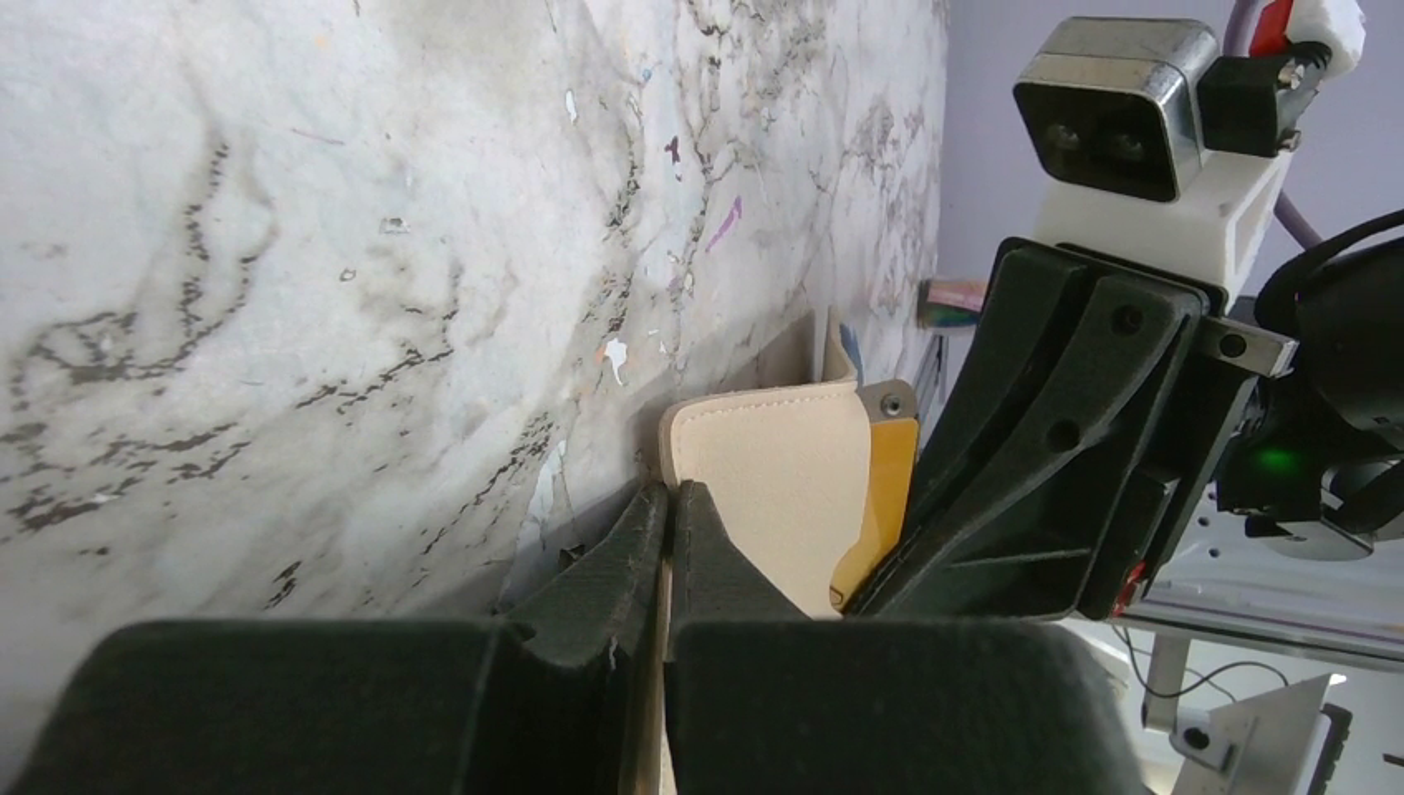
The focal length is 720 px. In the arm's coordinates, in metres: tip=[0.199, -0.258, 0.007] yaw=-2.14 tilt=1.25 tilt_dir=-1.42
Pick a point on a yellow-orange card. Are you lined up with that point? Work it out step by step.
Yellow-orange card: at (881, 481)
Where the gripper would land if lowered vertically: (647, 492)
Offset right in the image ~ 0.045 m
Offset up in the image ~ -0.006 m
Image right, in the arm's axes = (cos(yaw), sin(yaw)) = (cos(-2.14), sin(-2.14)) = (-0.539, -0.842)
Image up, in the arm's axes = (-sin(yaw), cos(yaw)) = (0.842, -0.539)
Move = offset right * image right + offset up * image up = 0.045 * (-0.539, -0.842) + (-0.006) * (0.842, -0.539) = (-0.029, -0.035) m
Target = tip + move = (0.199, -0.258) + (-0.029, -0.035) = (0.170, -0.293) m
Length of the move = sqrt((-0.029)**2 + (-0.035)**2) = 0.045 m
Lined up (within 0.02 m)? 0.045 >= 0.02, so no
